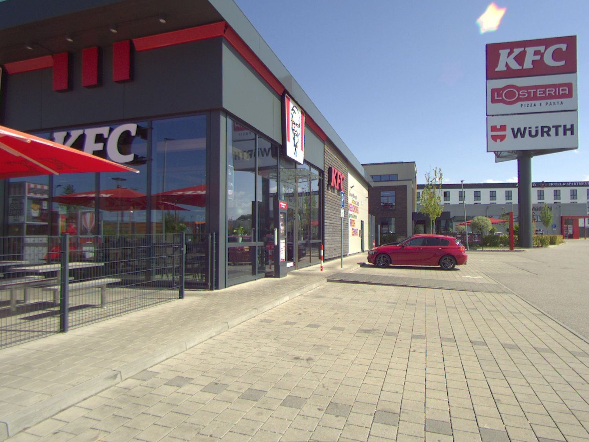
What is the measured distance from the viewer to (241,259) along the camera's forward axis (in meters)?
18.2

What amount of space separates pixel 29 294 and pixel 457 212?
74.2m

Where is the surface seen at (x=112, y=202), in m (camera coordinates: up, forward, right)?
(0.76, 16.45, -8.00)

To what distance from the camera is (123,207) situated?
16.8m

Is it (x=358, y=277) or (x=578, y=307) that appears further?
(x=358, y=277)

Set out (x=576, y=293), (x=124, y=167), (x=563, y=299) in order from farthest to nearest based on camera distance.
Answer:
(x=576, y=293) → (x=563, y=299) → (x=124, y=167)

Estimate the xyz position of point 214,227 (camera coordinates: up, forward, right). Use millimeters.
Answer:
(-145, 8589, -1859)

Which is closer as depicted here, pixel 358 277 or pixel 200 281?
pixel 200 281

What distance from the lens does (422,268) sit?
14.8 m

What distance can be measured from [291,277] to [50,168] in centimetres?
599

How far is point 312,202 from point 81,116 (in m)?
21.6

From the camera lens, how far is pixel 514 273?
1285cm

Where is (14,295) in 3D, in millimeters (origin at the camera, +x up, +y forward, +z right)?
(-1479, 7729, -5713)

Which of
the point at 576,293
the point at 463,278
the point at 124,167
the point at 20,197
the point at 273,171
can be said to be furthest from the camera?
the point at 20,197

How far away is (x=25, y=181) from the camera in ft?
56.3

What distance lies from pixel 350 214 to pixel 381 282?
1369cm

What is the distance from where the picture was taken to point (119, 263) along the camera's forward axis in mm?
15452

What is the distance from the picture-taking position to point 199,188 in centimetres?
1172

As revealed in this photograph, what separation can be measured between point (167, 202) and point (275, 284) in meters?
9.08

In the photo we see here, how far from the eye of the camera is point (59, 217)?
17983mm

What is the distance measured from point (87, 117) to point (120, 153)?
5.24 feet

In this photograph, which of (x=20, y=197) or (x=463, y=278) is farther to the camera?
(x=20, y=197)

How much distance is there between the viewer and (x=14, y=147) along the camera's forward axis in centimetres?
682
